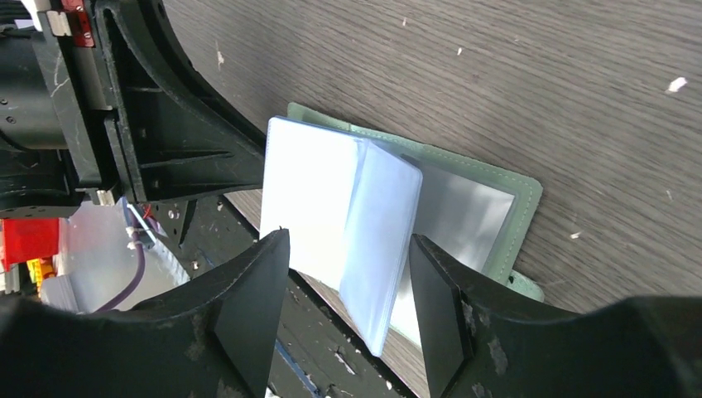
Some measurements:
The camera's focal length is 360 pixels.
**Relative to the camera, is the point at <435, 289> nearer than the point at <301, 28>? (Y/N)**
Y

**Seen from the camera, which is farther off, the point at <483, 345> or the point at <122, 106>?**
The point at <122, 106>

**Measure the straight-line distance from the point at <209, 255> to the point at <122, 106>.**
18.7 cm

**Ranking the point at <209, 255> and the point at <244, 268> by distance from the camera, which comes out farther?**
The point at <209, 255>

